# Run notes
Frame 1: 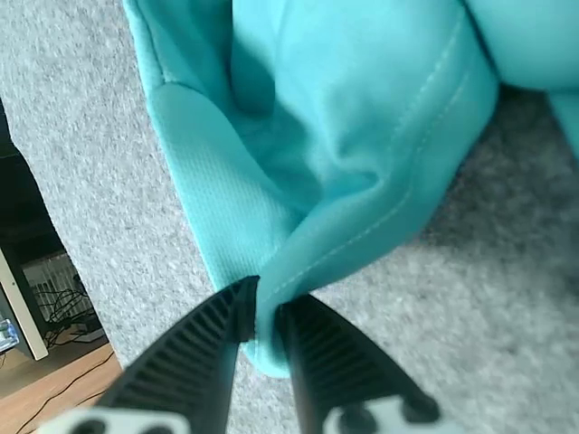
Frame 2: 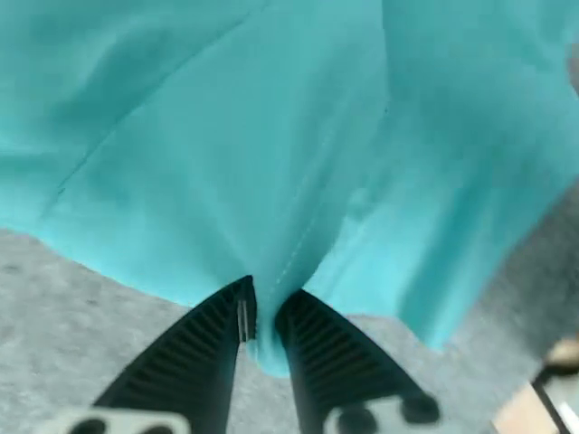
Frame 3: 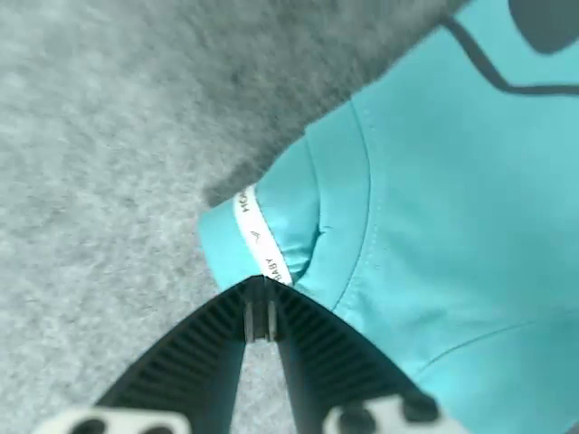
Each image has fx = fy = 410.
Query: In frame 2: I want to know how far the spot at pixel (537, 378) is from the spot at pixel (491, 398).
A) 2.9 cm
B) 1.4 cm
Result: A
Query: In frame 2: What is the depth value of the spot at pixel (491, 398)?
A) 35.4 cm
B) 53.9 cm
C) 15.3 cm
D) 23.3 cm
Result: D
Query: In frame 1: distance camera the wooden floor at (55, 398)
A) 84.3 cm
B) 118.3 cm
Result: B
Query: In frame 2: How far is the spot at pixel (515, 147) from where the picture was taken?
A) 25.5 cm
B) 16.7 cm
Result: B
